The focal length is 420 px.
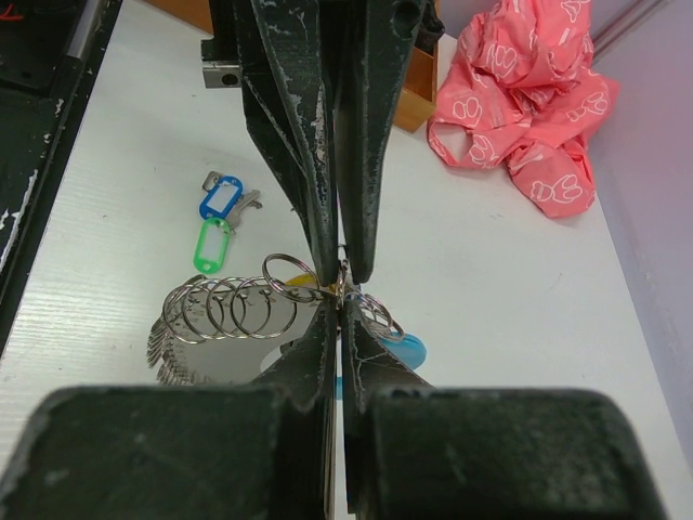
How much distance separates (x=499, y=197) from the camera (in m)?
0.551

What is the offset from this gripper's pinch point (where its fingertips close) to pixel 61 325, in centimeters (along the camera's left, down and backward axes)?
(18.2, 2.5, -12.1)

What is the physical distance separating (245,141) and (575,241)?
0.470 metres

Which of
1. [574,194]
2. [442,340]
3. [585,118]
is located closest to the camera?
[442,340]

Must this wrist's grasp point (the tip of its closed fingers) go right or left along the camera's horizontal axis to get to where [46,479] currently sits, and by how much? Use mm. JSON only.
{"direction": "left", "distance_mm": 20}

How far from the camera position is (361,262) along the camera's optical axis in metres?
0.137

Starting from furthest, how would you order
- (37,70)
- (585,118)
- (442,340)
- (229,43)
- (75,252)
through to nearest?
(585,118) → (442,340) → (37,70) → (75,252) → (229,43)

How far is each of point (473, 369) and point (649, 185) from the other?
0.451 metres

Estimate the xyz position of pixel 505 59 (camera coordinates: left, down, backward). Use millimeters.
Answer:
(-213, -270, -561)

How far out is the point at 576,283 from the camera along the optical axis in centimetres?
55.4

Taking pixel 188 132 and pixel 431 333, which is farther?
pixel 431 333

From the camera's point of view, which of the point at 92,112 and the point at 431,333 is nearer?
the point at 92,112

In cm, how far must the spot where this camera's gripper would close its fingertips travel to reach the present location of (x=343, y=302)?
0.8

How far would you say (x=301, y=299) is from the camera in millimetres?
138

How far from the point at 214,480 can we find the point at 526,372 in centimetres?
47.5

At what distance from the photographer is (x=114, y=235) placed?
0.308 meters

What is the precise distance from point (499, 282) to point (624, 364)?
0.697ft

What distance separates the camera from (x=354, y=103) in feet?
0.403

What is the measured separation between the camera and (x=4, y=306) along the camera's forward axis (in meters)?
0.261

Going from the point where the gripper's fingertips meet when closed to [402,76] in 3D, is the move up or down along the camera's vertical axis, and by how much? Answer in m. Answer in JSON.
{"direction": "up", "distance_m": 0.071}

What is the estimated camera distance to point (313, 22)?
11.3 centimetres

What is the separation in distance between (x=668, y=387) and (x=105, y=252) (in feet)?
2.211

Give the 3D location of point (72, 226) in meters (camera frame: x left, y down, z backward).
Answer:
(0.194, -0.024, -0.297)

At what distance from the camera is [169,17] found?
0.415m

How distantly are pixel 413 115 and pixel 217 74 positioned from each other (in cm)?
36.7

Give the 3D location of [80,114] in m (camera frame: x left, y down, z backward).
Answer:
(0.212, -0.117, -0.333)

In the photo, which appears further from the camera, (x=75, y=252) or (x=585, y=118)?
(x=585, y=118)
